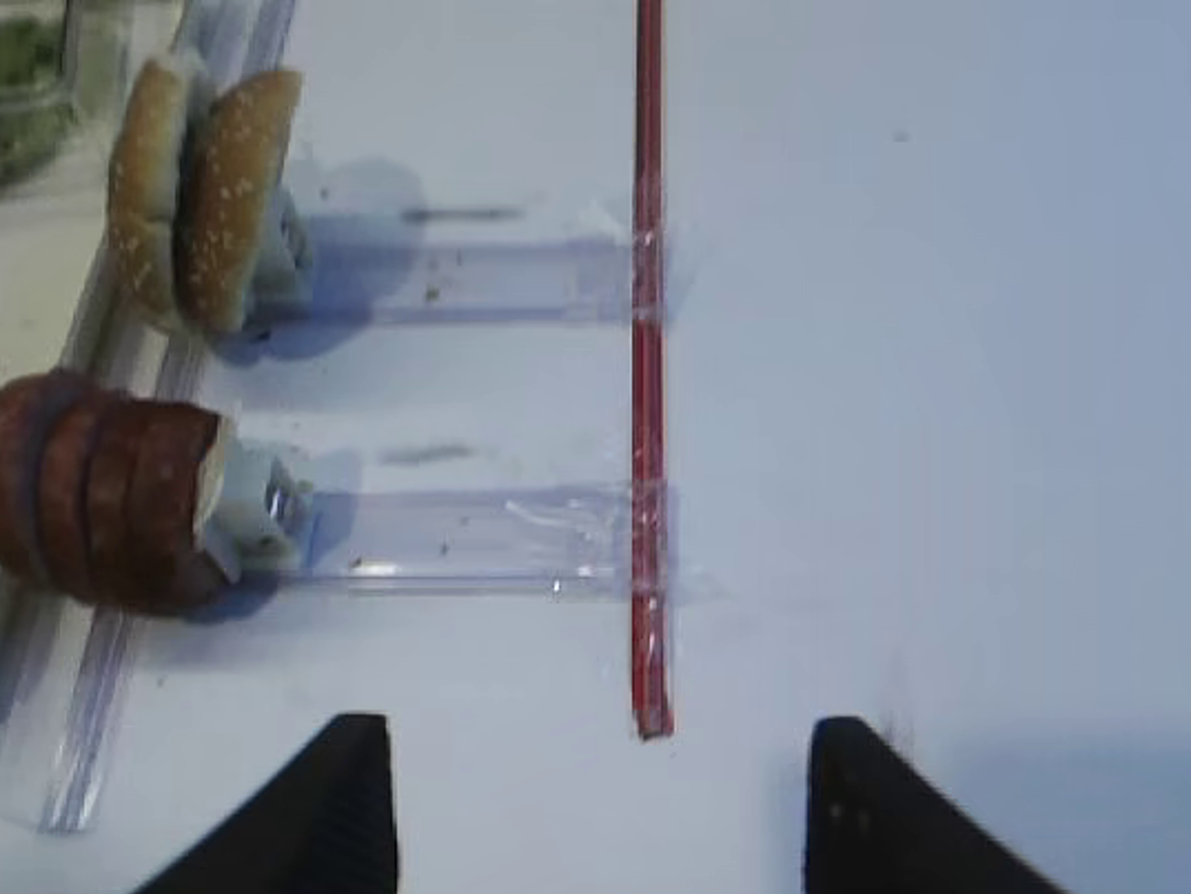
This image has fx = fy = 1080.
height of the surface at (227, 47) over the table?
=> 0.0 centimetres
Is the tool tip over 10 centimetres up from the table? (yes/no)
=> yes
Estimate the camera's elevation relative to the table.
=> 30.7 centimetres
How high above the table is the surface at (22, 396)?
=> 7.0 centimetres
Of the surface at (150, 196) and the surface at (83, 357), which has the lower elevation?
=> the surface at (83, 357)
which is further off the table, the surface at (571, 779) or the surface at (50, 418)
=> the surface at (50, 418)
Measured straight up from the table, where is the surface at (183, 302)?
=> 4.6 centimetres
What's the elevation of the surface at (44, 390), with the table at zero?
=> 6.6 centimetres
